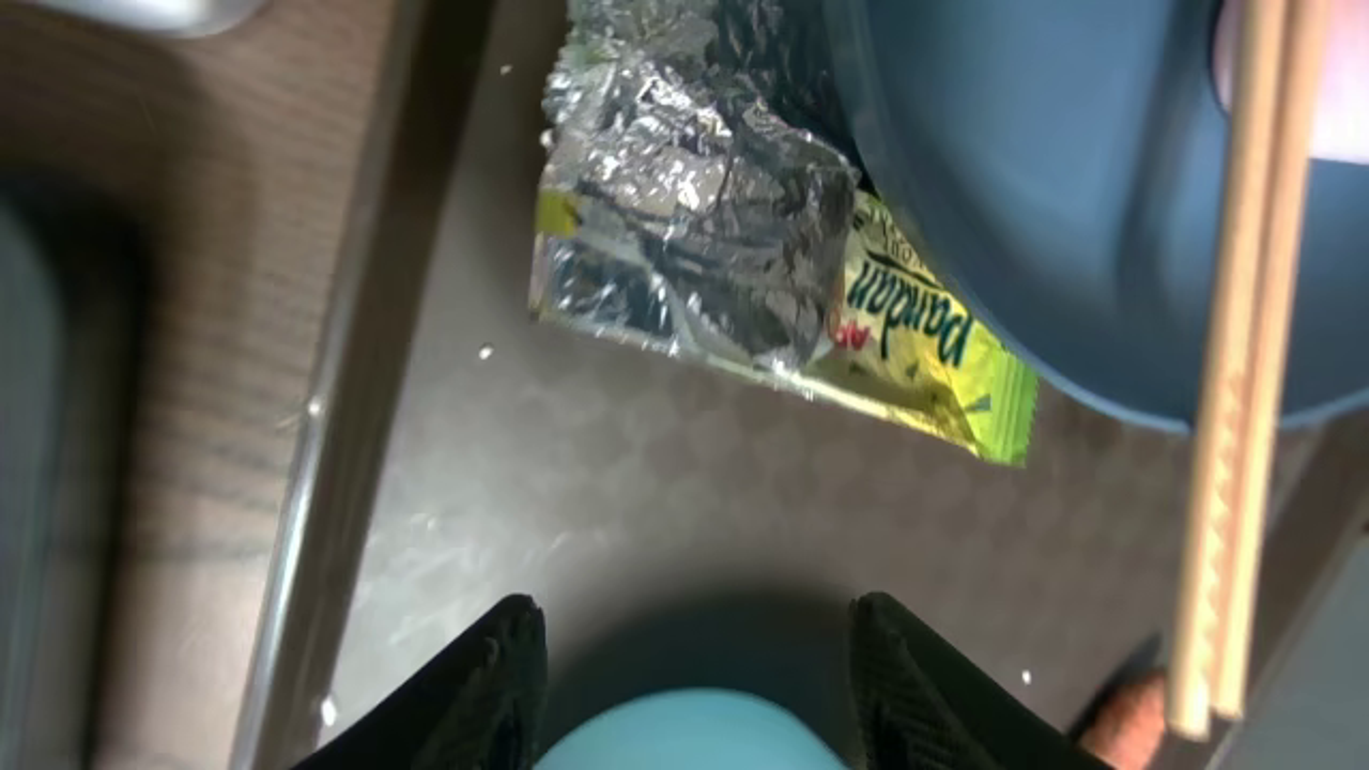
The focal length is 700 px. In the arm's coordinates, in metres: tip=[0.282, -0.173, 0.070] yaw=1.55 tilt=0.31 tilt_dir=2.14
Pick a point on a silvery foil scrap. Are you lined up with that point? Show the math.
Silvery foil scrap: at (706, 191)
Where the gripper would land: (604, 438)
Offset right in the picture ≈ 0.018 m
Offset up in the picture ≈ 0.057 m
Picture right, in the arm's axes = (cos(yaw), sin(yaw)) = (cos(1.55), sin(1.55)) = (0.021, 1.000)
Picture up, in the arm's axes = (-sin(yaw), cos(yaw)) = (-1.000, 0.021)
Move = offset right × picture right + offset up × picture up = 0.018 × (0.021, 1.000) + 0.057 × (-1.000, 0.021) = (-0.057, 0.019) m
Goal = tip + move = (0.282, -0.173) + (-0.057, 0.019) = (0.225, -0.154) m
Length of the move = √((-0.057)² + 0.019²) = 0.060 m
Lined up (within 0.02 m)? 0.060 ≥ 0.02, so no
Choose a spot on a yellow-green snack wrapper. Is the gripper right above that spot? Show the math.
Yellow-green snack wrapper: at (920, 366)
Where the gripper would land: (604, 438)
Offset right in the picture ≈ 0.075 m
Offset up in the picture ≈ 0.017 m
Picture right, in the arm's axes = (cos(yaw), sin(yaw)) = (cos(1.55), sin(1.55)) = (0.021, 1.000)
Picture up, in the arm's axes = (-sin(yaw), cos(yaw)) = (-1.000, 0.021)
Move = offset right × picture right + offset up × picture up = 0.075 × (0.021, 1.000) + 0.017 × (-1.000, 0.021) = (-0.015, 0.075) m
Goal = tip + move = (0.282, -0.173) + (-0.015, 0.075) = (0.267, -0.098) m
Length of the move = √((-0.015)² + 0.075²) = 0.076 m
Lined up (within 0.02 m)? 0.076 ≥ 0.02, so no
